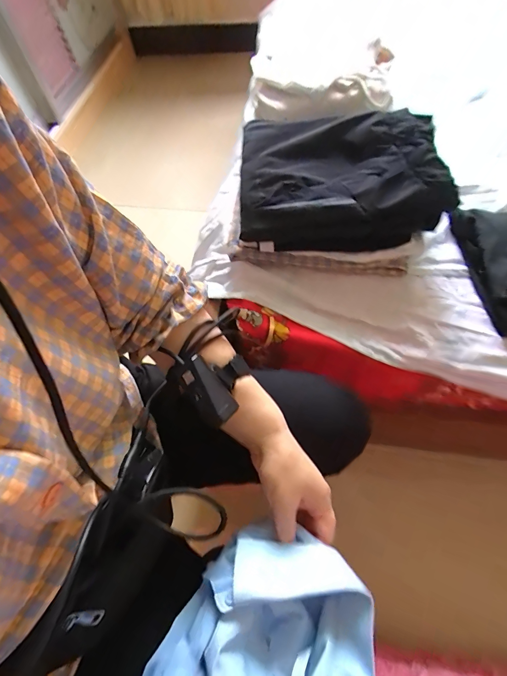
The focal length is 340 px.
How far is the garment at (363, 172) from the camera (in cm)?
53.0
